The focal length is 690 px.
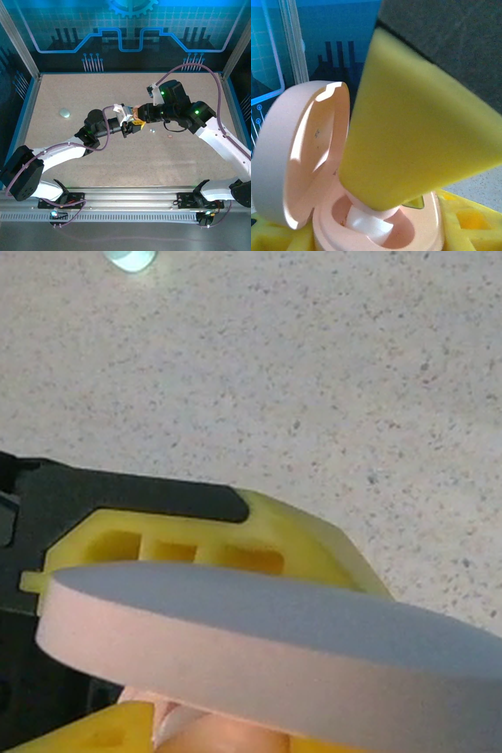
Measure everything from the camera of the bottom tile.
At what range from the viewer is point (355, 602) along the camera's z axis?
0.275 feet

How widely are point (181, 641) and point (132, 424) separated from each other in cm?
45.3

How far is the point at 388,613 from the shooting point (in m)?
0.082

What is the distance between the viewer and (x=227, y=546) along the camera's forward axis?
0.360ft

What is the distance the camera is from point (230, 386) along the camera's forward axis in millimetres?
474

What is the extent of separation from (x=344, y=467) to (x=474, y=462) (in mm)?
75

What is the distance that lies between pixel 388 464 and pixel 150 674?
1.143 feet

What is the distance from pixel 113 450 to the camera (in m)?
0.514

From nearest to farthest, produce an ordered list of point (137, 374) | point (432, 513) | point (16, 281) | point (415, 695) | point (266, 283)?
1. point (415, 695)
2. point (432, 513)
3. point (266, 283)
4. point (137, 374)
5. point (16, 281)

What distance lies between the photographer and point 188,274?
0.518m

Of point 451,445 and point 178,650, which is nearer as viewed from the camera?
point 178,650

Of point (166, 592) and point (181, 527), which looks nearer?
point (166, 592)

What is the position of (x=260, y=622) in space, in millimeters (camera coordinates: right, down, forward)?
(1, 13, 73)

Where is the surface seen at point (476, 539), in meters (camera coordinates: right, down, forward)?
(0.119, 0.020, 0.373)

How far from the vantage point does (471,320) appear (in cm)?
40.1

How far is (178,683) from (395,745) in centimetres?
2.2

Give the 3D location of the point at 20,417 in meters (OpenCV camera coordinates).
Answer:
(-0.197, -0.073, 0.574)

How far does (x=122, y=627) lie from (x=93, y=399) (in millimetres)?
485

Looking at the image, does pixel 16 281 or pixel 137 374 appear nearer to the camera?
pixel 137 374

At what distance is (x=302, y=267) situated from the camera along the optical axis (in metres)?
0.468

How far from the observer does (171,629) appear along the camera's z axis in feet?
0.232

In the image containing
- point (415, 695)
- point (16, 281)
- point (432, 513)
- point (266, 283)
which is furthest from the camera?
point (16, 281)

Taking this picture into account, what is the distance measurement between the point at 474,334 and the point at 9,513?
33.5 centimetres
